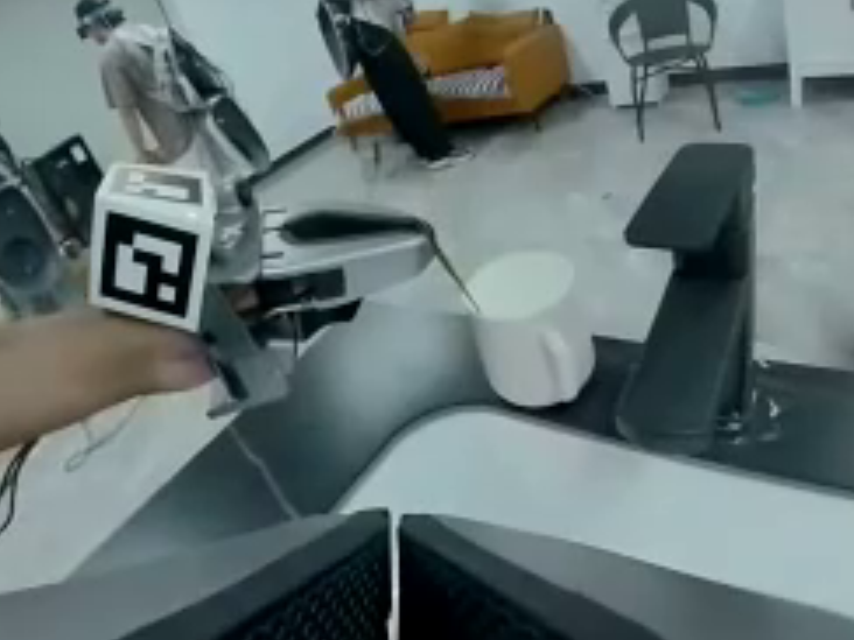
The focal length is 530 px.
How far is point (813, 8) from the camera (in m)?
1.920
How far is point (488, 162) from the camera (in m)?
2.954
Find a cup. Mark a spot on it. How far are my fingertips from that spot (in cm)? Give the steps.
Where the fingertips would meet: at (362, 504), depth ~ 10.7 cm
Cup: at (537, 351), depth ~ 34.4 cm
Forward = object depth - fingertip depth = 34.4 - 10.7 = 23.7 cm
Right of the fingertips ~ 10.2 cm
Down from the fingertips ~ 1.1 cm
Straight-line distance = sqrt(forward**2 + right**2 + down**2) = sqrt(23.7**2 + 10.2**2 + 1.1**2) = 25.8 cm
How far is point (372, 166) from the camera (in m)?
3.625
